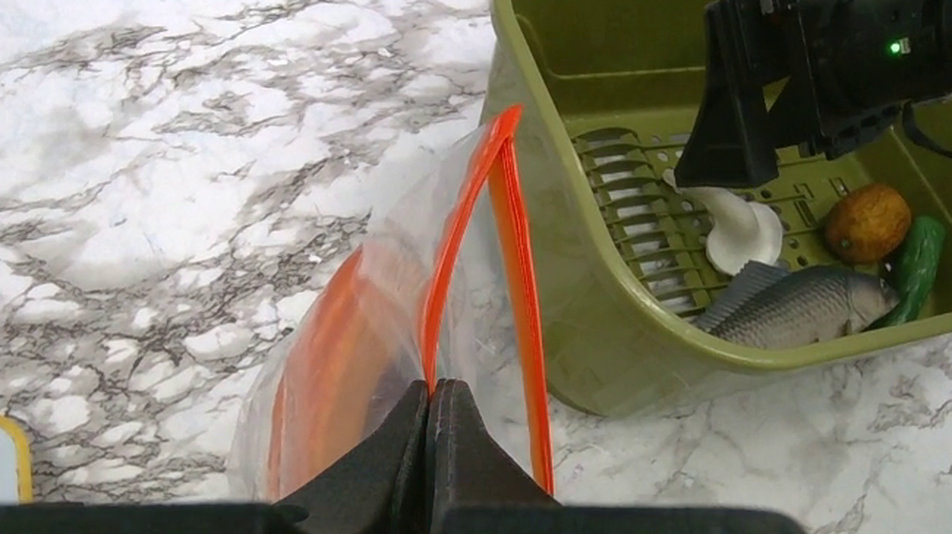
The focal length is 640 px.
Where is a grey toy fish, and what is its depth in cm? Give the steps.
Pixel: (781, 307)
Edges: (715, 302), (886, 312)
Apparent size = √((886 − 715)² + (312 − 302)²) = 171 px
True size ≈ 12.3 cm
Depth = focal length × true size / apparent size = 640 × 12.3 / 171 = 46.0 cm
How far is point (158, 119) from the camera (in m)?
0.451
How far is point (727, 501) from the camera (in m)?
0.415
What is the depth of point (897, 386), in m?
0.482
